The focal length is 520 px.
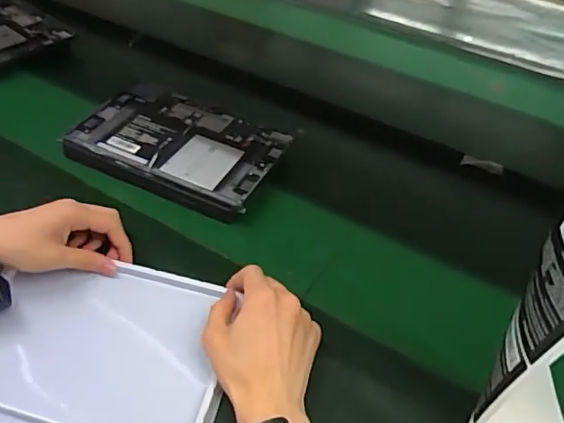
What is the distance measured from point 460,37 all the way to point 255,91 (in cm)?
43.2

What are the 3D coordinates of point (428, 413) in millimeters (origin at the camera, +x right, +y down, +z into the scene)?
(121, 167, 444)

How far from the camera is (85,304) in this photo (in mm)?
500

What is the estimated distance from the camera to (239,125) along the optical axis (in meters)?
0.69

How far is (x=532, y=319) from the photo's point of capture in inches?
11.84

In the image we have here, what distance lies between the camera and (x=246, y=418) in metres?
0.39

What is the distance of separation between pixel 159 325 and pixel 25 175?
0.925 ft

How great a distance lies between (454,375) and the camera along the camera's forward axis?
46.8 cm

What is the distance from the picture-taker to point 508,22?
3.663ft

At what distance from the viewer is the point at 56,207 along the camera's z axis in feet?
1.60

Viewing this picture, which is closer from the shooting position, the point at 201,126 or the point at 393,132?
the point at 201,126

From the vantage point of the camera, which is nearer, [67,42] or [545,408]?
[545,408]

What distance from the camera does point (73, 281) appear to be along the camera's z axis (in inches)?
19.98

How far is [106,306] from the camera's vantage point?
1.657ft

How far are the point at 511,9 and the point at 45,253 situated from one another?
108.2 cm

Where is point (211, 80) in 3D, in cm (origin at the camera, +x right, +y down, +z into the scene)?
(-11.6, -21.4, 84.9)

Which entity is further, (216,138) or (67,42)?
(67,42)

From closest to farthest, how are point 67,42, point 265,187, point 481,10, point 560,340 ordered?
1. point 560,340
2. point 265,187
3. point 67,42
4. point 481,10

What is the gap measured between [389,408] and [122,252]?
287 millimetres

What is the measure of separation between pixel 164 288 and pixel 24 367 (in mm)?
143

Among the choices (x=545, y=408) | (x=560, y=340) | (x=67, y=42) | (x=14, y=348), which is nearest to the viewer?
(x=560, y=340)

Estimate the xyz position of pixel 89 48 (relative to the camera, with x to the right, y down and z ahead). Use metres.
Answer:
(-0.325, -0.275, 0.861)

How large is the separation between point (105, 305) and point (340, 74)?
0.82m
